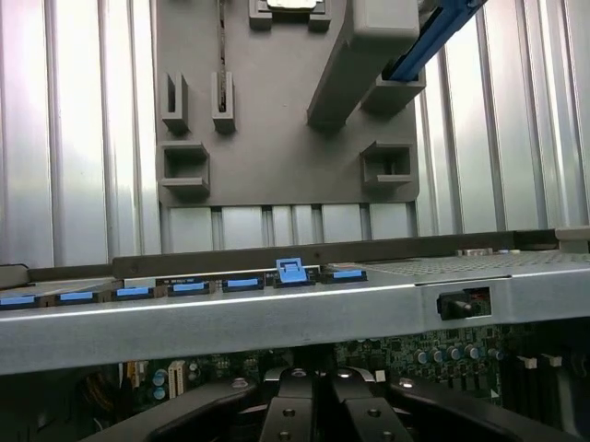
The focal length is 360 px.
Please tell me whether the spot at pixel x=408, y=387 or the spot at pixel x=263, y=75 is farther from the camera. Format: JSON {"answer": "spot at pixel x=263, y=75"}
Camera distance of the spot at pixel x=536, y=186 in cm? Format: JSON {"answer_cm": 31.6}
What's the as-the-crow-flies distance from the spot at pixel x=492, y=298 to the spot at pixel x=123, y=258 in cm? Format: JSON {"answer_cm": 23.8}
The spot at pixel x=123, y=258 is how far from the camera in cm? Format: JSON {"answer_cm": 26.4}
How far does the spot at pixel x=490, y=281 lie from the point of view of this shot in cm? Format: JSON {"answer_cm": 12.8}
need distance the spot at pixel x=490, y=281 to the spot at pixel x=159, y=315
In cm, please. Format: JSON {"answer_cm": 11.4}
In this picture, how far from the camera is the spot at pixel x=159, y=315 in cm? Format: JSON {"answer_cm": 11.5}
